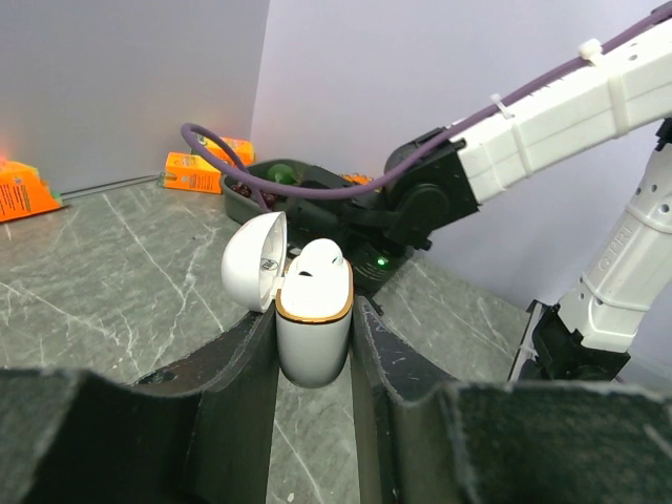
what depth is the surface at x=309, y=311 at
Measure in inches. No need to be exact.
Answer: The camera is 5 in from the surface at x=309, y=311.
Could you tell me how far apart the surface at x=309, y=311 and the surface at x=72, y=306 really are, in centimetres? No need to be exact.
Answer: They're about 48 cm apart.
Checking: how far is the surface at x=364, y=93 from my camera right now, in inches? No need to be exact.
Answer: About 31 in from the camera.
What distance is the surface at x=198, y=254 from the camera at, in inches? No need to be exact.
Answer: Depth: 25 in.
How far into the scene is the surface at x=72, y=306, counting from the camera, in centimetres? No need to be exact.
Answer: The camera is 49 cm from the surface at x=72, y=306.
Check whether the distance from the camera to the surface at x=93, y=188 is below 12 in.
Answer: no
